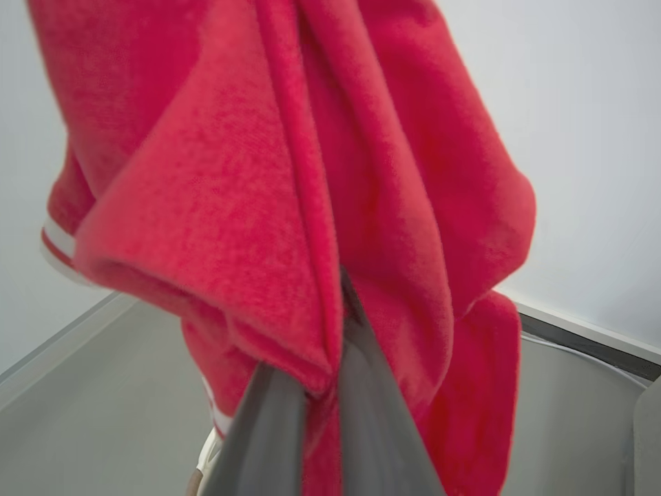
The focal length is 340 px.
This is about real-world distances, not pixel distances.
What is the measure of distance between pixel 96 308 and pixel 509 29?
70.1 centimetres

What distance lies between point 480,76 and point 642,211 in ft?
0.836

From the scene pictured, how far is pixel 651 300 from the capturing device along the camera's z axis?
456 millimetres

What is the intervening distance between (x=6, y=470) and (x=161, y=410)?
182 mm

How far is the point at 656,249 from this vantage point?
0.426 meters

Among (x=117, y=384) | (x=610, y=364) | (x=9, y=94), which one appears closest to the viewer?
(x=9, y=94)

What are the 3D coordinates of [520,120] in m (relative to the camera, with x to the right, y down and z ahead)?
(0.246, -0.165, 0.449)

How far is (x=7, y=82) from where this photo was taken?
0.349 m

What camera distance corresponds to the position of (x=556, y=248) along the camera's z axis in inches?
19.67

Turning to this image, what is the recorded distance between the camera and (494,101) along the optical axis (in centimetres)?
45.7

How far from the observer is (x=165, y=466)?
37.7 centimetres

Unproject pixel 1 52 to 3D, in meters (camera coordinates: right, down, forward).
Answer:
(-0.361, -0.215, 0.334)

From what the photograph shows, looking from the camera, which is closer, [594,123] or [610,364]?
[594,123]

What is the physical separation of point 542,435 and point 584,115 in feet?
1.302

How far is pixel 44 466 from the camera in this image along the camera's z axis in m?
0.366

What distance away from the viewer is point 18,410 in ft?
1.344

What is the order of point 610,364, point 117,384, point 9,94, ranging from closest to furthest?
point 9,94 < point 117,384 < point 610,364

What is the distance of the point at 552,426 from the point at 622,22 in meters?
0.476

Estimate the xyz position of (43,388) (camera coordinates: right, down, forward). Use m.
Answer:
(-0.392, 0.193, 0.433)

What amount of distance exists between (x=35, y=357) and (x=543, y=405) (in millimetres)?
718

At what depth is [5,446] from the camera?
1.236 ft

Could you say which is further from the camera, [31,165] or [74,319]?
[74,319]

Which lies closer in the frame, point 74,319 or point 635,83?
point 635,83
